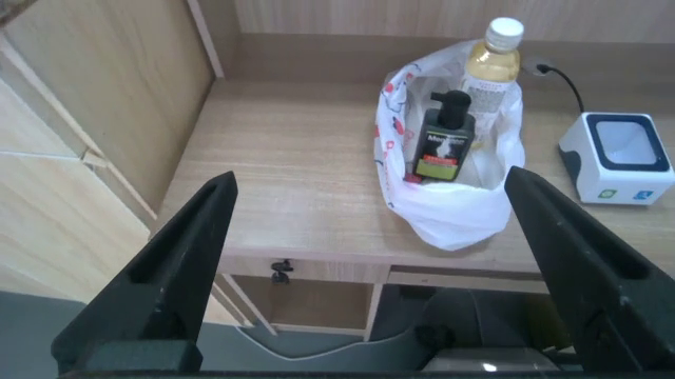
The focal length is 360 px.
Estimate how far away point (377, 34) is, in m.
0.680
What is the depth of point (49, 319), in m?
1.121
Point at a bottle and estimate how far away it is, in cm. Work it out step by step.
Pixel: (446, 132)
Endpoints: (421, 130), (472, 140)
Size in pixels = sqrt((472 - 421)^2 + (140 - 130)^2) = 52 px
True size ≈ 6.0 cm
Distance from the camera = focal length * true size / size in pixels = 360 * 6.0 / 52 = 41.5 cm
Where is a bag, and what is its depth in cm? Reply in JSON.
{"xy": [456, 212], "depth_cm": 37.9}
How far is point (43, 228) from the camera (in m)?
0.564
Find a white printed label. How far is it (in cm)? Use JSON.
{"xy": [486, 91], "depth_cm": 43.3}
